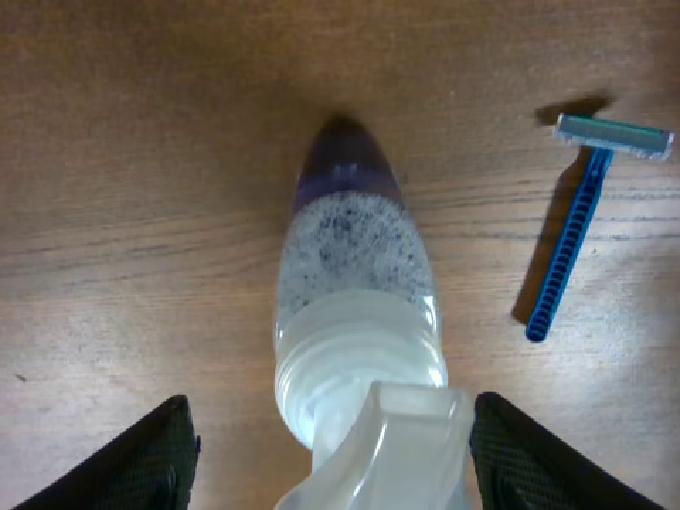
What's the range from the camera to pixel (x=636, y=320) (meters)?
About 0.25 m.
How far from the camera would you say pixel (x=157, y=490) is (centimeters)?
It's roughly 8 cm from the lens.
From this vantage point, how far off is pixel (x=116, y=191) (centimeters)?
22 cm.
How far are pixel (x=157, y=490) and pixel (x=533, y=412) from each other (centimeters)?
Close to 25 cm.
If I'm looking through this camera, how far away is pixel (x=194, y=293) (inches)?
Depth: 10 in.
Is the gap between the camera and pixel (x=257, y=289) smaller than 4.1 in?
No
